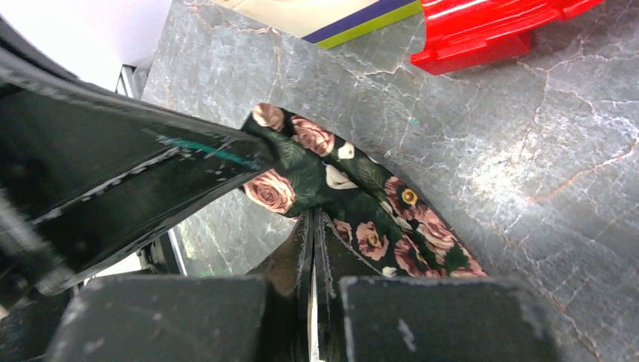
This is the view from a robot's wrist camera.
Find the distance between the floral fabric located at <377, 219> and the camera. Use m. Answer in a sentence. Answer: In camera coordinates, the floral fabric located at <377, 219> has a depth of 0.140 meters.
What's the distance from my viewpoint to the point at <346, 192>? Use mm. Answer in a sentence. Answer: The point at <346, 192> appears at a camera distance of 141 millimeters.
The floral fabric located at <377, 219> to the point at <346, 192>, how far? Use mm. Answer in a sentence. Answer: The point at <346, 192> lies at a distance from the floral fabric located at <377, 219> of about 18 millimeters.
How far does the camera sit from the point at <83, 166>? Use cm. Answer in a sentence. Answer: The depth of the point at <83, 166> is 10.6 centimeters.
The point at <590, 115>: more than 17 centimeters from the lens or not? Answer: no
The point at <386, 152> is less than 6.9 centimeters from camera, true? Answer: no
